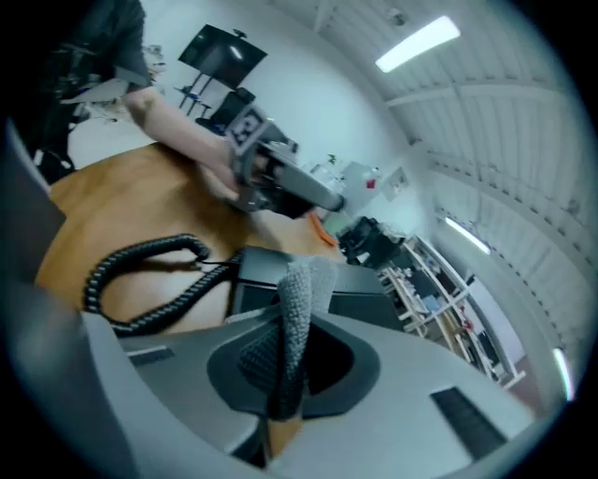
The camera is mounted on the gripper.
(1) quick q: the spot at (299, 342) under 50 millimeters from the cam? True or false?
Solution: false
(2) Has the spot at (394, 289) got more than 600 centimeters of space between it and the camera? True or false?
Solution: false
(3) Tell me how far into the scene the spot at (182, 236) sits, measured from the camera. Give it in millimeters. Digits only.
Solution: 107
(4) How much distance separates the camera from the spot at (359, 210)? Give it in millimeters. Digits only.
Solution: 2451
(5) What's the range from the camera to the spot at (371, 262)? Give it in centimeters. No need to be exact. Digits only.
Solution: 181
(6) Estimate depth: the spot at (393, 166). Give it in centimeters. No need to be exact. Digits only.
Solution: 231
